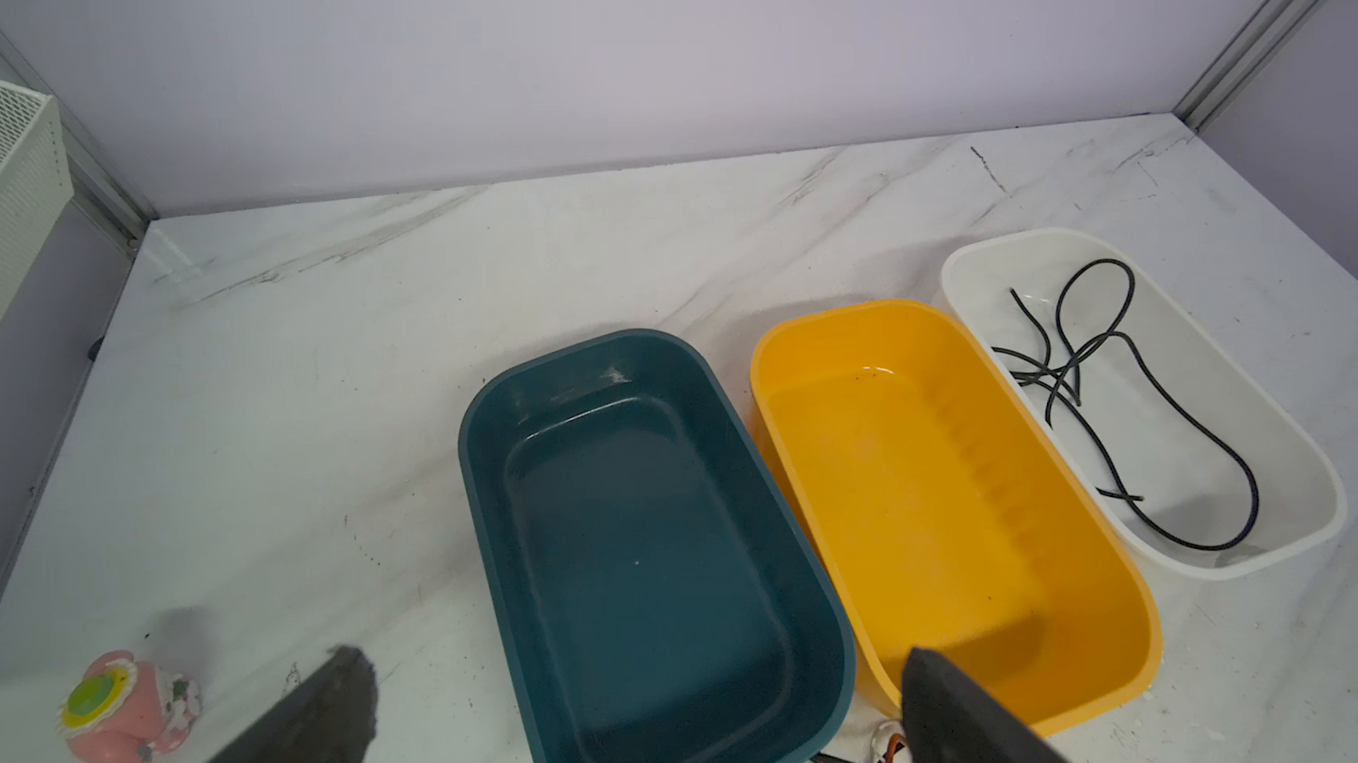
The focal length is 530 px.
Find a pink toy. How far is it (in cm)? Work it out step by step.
Pixel: (127, 715)
Endpoints: (77, 686), (179, 744)
Span in pixels = sqrt((179 - 77)^2 + (744 - 686)^2) = 117 px
True span: about 5.8 cm
Distance = focal length * true span / span in pixels = 530 * 5.8 / 117 = 26.3 cm
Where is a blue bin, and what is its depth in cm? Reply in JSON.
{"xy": [675, 628], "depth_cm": 32.1}
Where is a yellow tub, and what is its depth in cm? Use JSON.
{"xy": [973, 556], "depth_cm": 35.0}
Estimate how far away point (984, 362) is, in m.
0.35
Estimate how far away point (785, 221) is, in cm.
51.1
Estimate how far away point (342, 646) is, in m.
0.32
